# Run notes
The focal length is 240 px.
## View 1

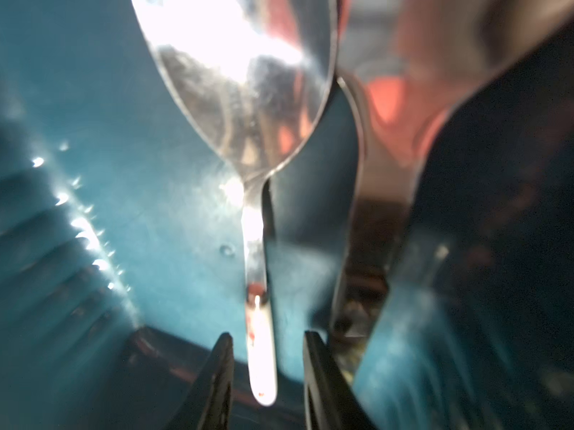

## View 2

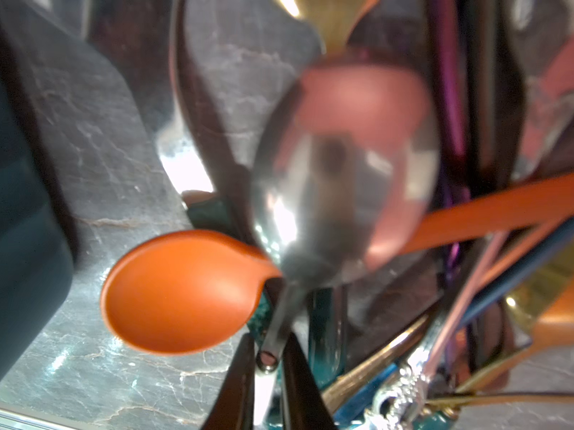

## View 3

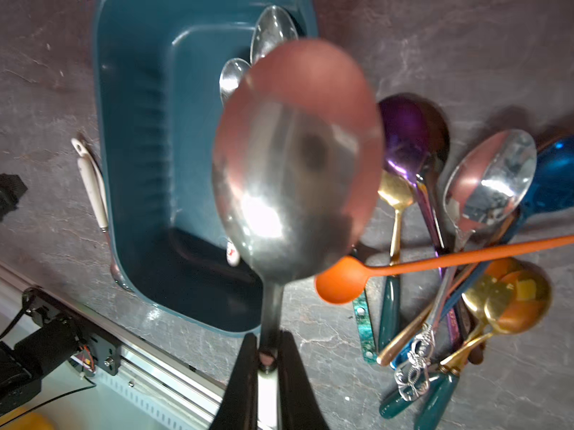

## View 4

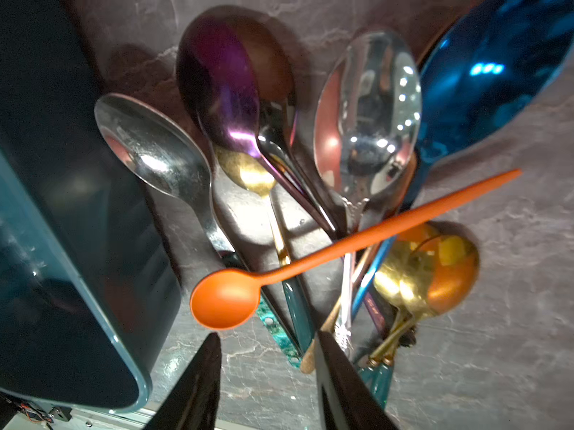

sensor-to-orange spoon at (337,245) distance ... 129 mm
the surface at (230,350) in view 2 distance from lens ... 121 mm
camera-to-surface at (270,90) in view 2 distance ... 60 mm
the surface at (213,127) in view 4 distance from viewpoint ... 104 mm
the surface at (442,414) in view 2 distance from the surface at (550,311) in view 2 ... 64 mm
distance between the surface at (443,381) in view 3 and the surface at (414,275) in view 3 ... 91 mm
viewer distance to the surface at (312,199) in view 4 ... 125 mm
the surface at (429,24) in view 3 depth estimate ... 166 mm
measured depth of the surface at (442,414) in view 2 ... 110 mm
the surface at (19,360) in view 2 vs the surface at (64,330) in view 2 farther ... the surface at (19,360) in view 2
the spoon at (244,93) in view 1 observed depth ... 51 mm
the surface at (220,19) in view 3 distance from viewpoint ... 190 mm
